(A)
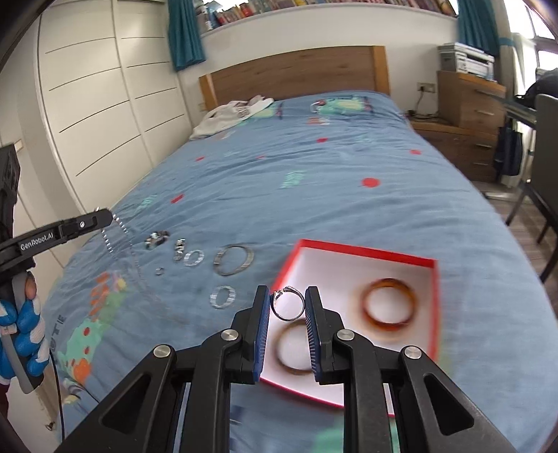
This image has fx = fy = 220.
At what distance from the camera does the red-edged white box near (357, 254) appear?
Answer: about 30.9cm
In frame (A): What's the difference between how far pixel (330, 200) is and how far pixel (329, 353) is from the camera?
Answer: about 39.5cm
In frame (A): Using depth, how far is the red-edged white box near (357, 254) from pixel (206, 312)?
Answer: about 24.1cm
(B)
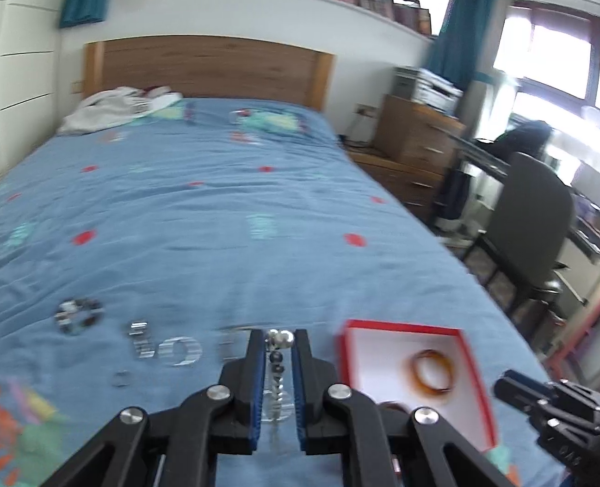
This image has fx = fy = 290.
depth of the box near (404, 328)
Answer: about 38.2cm
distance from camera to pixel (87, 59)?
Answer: about 107.6cm
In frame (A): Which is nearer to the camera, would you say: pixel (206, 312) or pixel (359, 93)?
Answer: pixel (206, 312)
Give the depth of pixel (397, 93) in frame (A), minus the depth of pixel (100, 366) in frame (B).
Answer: 112.0cm
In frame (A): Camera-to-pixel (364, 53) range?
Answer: about 119.9cm
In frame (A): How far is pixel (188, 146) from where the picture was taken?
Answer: about 127.4cm
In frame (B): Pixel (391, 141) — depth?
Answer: about 179.1cm
